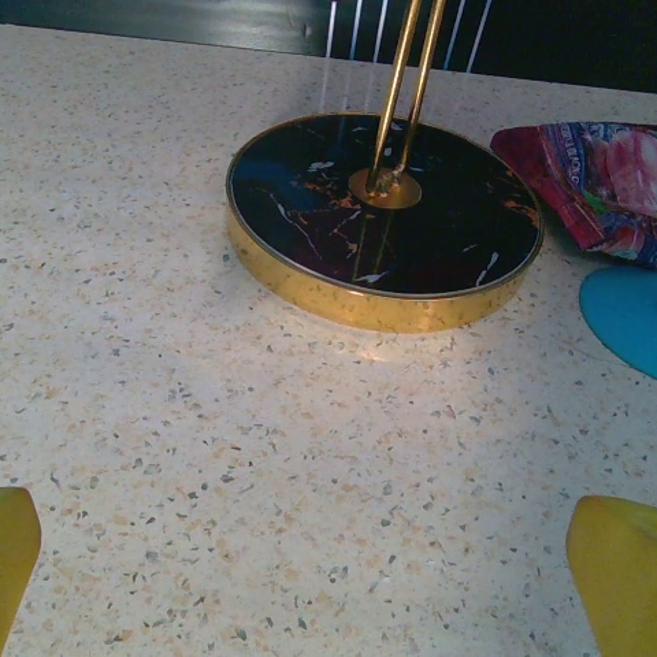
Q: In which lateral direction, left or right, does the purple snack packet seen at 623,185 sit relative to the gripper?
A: Right.
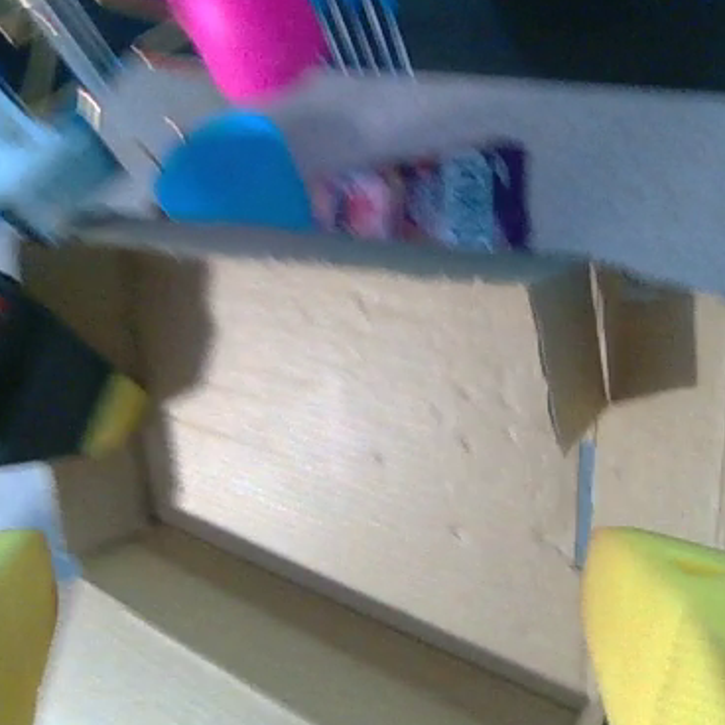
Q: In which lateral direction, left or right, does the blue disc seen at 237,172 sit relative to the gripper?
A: Left.
